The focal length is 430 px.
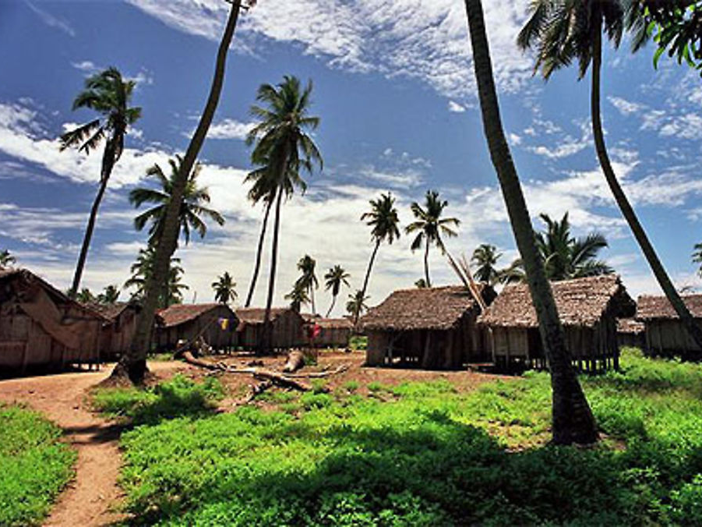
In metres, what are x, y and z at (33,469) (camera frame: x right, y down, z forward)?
(-4.89, 3.17, 6.67)

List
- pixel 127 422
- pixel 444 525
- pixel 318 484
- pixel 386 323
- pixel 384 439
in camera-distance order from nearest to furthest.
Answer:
pixel 444 525, pixel 318 484, pixel 384 439, pixel 127 422, pixel 386 323

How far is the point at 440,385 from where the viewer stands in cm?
1538

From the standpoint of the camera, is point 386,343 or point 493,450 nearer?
point 493,450

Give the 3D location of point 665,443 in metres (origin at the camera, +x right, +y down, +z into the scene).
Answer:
(5.26, 3.02, 7.17)

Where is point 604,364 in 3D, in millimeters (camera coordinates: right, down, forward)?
(11465, 4570, 19438)

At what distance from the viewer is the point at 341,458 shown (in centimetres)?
665

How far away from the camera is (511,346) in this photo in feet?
66.6

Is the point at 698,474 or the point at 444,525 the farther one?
the point at 698,474

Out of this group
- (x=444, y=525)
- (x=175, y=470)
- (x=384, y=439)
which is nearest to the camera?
(x=444, y=525)

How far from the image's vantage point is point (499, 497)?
539 cm

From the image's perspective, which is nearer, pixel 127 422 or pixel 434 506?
pixel 434 506

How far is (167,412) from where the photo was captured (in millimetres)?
10843

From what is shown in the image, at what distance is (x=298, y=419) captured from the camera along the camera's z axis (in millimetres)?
10719

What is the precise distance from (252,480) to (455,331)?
17637 millimetres

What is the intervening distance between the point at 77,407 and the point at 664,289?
18178 mm

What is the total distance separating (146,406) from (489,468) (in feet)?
28.9

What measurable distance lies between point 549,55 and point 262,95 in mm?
17772

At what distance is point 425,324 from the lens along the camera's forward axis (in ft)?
71.8

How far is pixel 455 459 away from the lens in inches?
264

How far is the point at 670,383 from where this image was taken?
1380 centimetres

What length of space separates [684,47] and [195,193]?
3109 cm

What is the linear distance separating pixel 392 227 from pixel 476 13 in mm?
32605
